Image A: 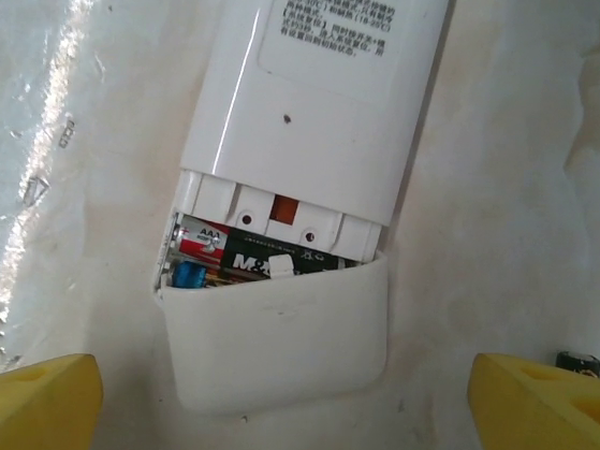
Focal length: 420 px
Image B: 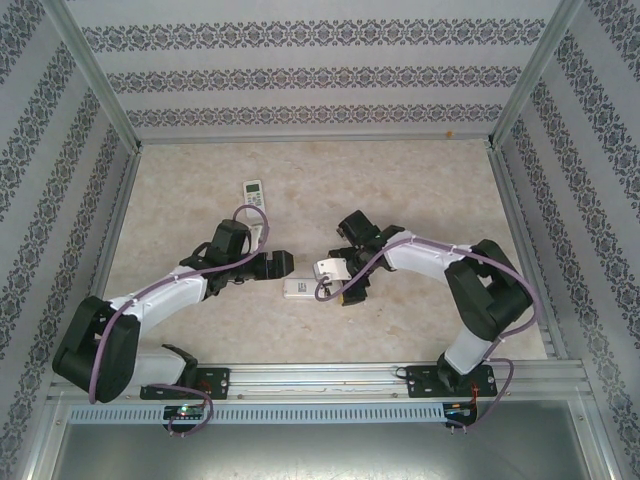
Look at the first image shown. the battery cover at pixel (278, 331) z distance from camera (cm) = 10.3
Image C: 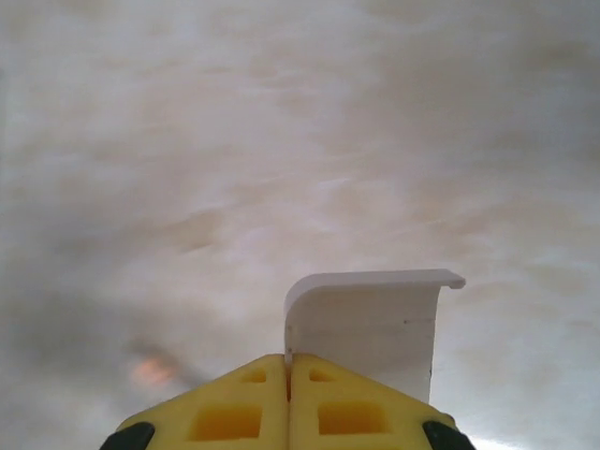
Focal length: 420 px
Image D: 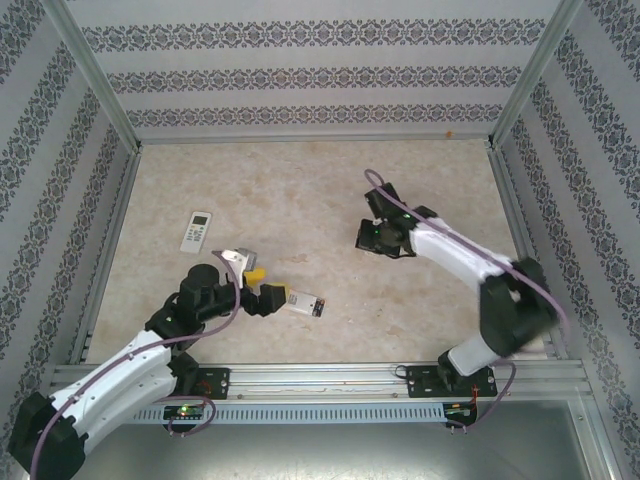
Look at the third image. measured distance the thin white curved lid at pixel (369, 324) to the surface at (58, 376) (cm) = 35.4
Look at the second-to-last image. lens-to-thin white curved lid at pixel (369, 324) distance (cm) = 10.3
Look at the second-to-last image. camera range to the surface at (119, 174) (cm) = 31.1
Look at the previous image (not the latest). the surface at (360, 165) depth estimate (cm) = 22.5
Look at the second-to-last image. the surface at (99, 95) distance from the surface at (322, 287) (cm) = 29.8
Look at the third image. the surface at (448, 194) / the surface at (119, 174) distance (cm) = 23.4
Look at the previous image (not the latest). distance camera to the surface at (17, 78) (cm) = 37.1
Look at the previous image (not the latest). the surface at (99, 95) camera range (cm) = 31.9
